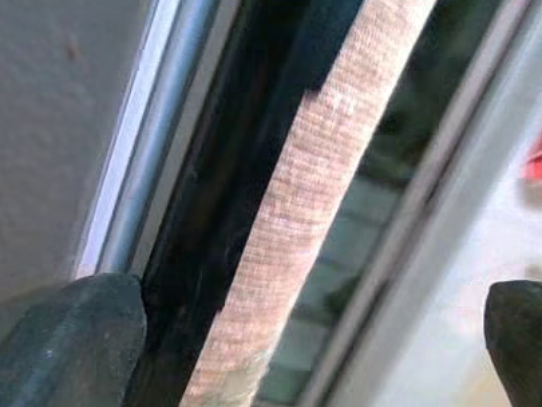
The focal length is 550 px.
Check whether the distance from the camera to pixel x=149, y=51 is below 16 centimetres. Return a boolean. -> True
What distance separates pixel x=521, y=301 from the camera? No need to be exact. Tell me briefly. -> Maybe 9 centimetres.
I want to know how far pixel x=283, y=85 is from the camera. No need to be exact. Tell me briefly. -> 9 centimetres from the camera.
What's the z-distance of pixel x=237, y=261 from the camera? No need to be exact. Tell me briefly. -> It's about 10 centimetres away.
